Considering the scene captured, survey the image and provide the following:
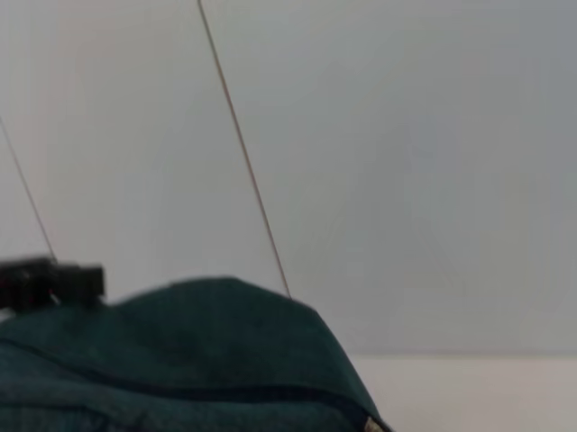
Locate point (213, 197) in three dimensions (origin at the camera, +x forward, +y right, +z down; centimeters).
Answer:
(56.2, -8.4, -2.1)

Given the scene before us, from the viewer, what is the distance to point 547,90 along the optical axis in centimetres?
37.5

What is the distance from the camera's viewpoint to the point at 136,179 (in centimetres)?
60.8

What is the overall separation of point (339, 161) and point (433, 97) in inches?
3.85

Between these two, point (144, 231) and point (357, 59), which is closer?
point (357, 59)

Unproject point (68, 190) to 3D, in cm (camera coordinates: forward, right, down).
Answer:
(67.2, -27.7, -3.4)

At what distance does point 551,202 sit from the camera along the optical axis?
403mm

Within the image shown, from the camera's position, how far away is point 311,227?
0.511m

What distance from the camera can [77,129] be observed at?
62.8 cm

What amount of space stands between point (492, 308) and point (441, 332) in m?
0.053

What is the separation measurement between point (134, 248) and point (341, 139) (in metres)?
0.309

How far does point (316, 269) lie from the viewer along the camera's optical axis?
1.716 ft

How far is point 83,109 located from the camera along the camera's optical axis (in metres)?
0.614

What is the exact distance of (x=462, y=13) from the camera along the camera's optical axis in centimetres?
38.7

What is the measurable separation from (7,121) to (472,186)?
0.568m

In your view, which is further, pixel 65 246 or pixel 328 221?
pixel 65 246

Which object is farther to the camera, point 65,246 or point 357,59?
point 65,246
